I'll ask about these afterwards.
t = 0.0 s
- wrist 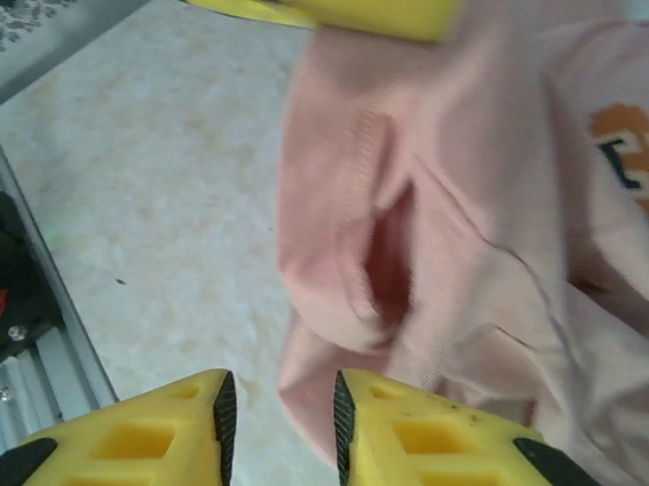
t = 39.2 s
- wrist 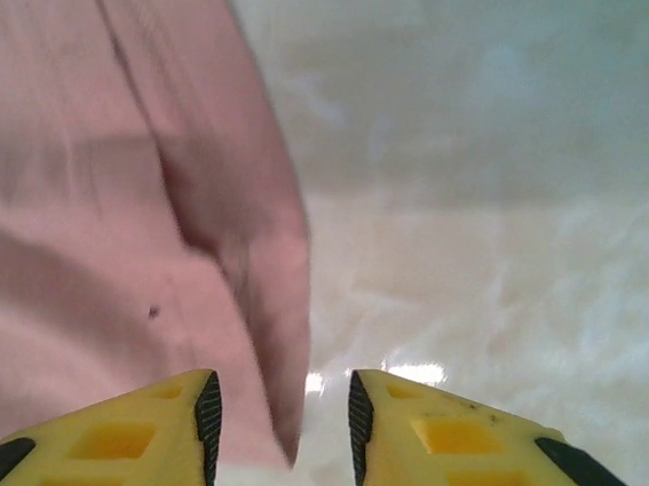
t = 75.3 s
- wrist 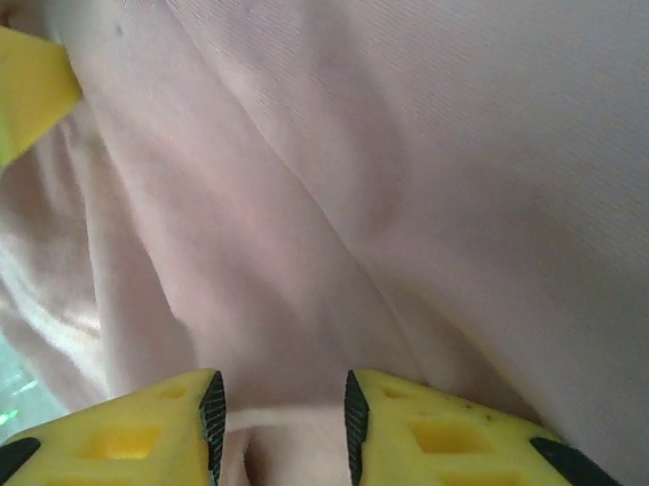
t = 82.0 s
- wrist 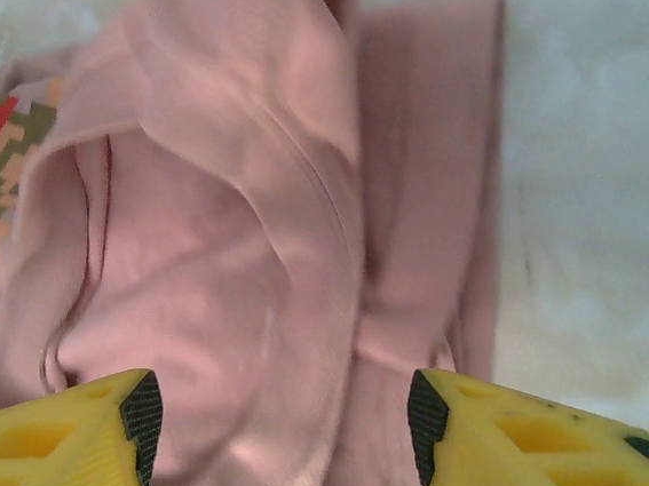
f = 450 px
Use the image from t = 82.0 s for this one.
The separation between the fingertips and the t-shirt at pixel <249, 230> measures 69 mm.
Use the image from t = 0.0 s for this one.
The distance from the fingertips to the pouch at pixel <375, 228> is 59 mm.
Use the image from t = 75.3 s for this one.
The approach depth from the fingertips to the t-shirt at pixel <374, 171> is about 7 mm.
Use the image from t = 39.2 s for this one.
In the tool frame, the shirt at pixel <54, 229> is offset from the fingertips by 72 mm to the left, 10 mm up and 56 mm forward.
